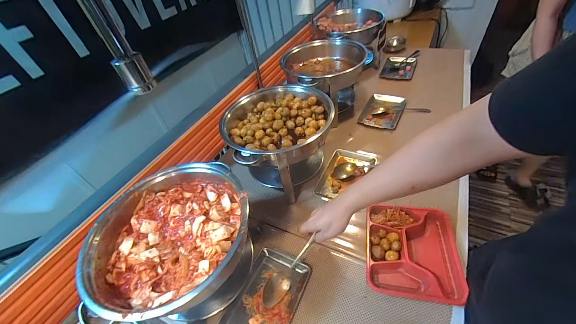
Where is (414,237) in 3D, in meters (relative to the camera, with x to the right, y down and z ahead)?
(0.306, 0.184, 0.596)

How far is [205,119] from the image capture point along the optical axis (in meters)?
0.756

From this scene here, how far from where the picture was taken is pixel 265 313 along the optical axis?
52.7cm

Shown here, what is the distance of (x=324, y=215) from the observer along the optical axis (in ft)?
1.596

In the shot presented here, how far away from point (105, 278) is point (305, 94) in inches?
25.92

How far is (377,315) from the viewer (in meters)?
0.508

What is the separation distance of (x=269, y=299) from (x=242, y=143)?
15.03 inches

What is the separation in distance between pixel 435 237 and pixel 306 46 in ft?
2.652

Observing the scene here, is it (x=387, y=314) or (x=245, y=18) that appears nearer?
(x=387, y=314)

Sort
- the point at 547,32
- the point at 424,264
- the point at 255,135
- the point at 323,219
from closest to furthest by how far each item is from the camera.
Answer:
the point at 323,219
the point at 424,264
the point at 255,135
the point at 547,32

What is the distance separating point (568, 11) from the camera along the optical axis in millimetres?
912

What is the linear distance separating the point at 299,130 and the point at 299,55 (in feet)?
1.547

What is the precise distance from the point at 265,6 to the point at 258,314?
93.56 inches

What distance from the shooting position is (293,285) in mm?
561

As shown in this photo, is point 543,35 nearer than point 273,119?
No

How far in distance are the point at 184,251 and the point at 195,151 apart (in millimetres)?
372

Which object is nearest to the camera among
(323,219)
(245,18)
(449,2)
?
(323,219)

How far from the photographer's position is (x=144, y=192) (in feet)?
1.845

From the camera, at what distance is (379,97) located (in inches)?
39.39

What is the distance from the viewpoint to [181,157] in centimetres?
74.5

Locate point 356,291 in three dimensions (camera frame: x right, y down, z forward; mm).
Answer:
(150, 286, 541)

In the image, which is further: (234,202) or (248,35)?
(248,35)

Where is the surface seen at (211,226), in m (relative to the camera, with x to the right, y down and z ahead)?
(-0.153, 0.129, 0.489)
